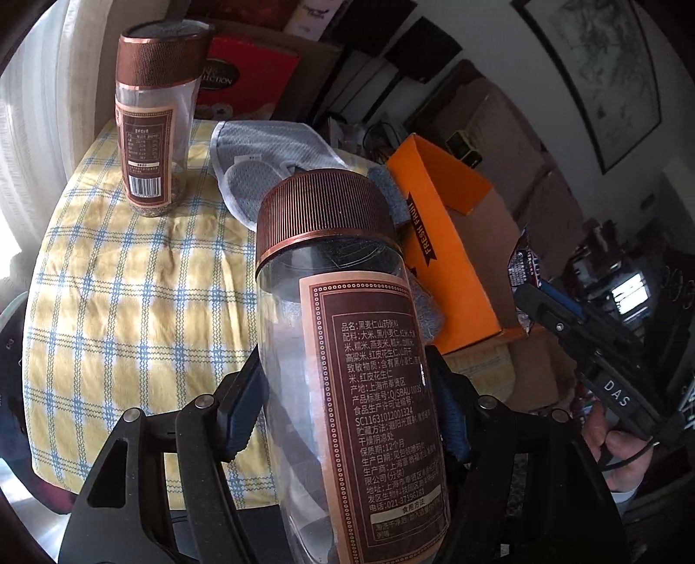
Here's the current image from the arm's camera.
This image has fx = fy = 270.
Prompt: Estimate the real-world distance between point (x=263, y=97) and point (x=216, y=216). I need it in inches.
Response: 15.9 in.

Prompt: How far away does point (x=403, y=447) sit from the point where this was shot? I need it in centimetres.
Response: 6.5 cm.

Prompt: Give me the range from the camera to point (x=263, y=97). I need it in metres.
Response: 0.453 m.

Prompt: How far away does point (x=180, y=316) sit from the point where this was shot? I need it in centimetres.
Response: 17.1 cm.

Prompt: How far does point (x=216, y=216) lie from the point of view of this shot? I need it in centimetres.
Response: 22.3 cm.

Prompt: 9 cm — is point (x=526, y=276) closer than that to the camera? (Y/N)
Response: N.

